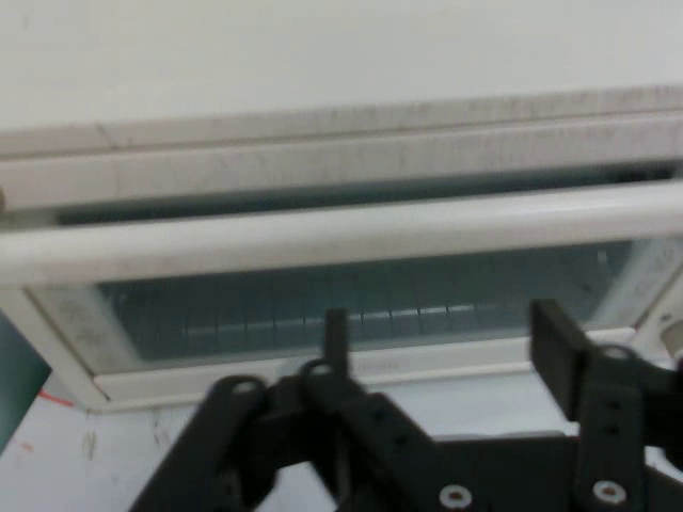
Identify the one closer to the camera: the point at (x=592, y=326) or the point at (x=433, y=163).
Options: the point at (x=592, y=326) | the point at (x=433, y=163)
the point at (x=433, y=163)
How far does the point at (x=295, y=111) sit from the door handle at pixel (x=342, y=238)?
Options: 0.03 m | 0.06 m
0.06 m
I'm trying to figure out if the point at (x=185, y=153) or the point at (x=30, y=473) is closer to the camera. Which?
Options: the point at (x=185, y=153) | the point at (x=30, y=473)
the point at (x=185, y=153)
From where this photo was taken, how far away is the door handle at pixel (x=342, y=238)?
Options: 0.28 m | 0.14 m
0.28 m
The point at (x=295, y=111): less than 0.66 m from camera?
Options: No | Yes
Yes
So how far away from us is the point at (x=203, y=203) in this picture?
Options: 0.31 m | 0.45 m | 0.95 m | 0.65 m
0.31 m
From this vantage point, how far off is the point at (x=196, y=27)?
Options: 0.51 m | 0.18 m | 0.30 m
0.30 m
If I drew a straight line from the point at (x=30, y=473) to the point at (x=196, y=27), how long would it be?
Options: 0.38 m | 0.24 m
0.38 m
